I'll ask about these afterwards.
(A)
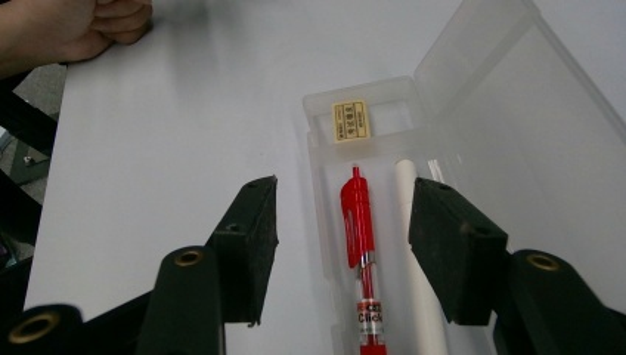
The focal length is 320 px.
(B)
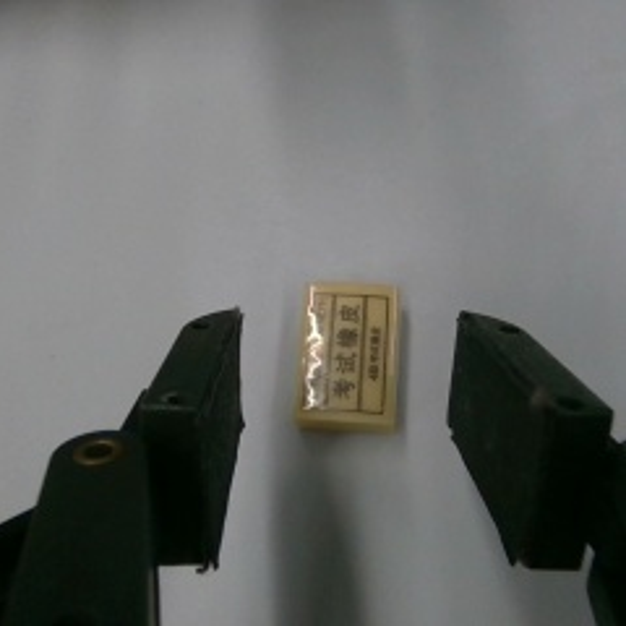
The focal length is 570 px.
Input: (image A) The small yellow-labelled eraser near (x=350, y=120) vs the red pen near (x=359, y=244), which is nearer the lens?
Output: the red pen
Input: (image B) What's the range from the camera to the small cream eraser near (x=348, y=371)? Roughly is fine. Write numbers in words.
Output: thirteen centimetres
